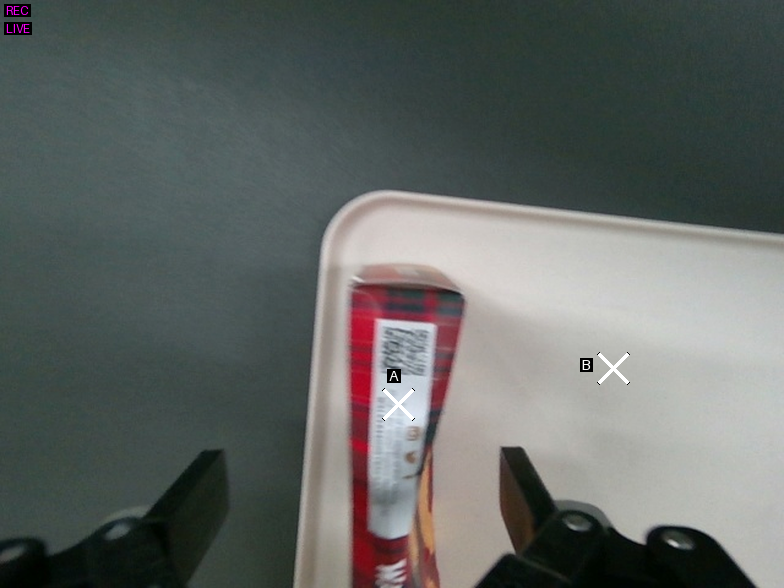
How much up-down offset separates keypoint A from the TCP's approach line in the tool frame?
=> Should be 1.9cm up.
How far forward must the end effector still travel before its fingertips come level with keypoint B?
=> Approximately 10.1cm.
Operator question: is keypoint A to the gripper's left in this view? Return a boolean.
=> false
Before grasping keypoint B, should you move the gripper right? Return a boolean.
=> true
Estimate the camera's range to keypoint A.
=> That's 15.6cm.
